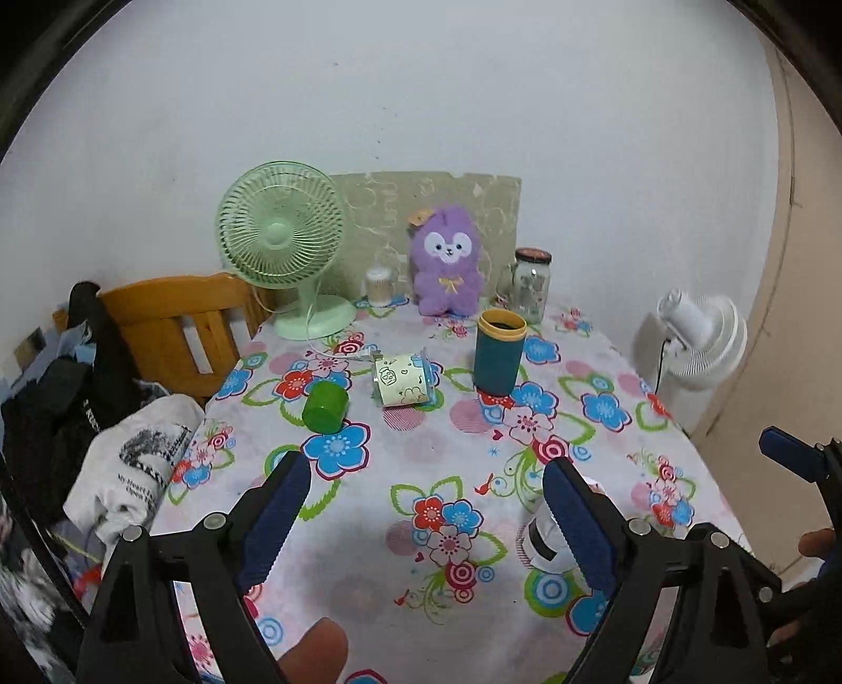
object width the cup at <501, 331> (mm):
61
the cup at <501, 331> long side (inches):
4.6
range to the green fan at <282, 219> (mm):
415
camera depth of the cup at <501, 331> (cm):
38.6
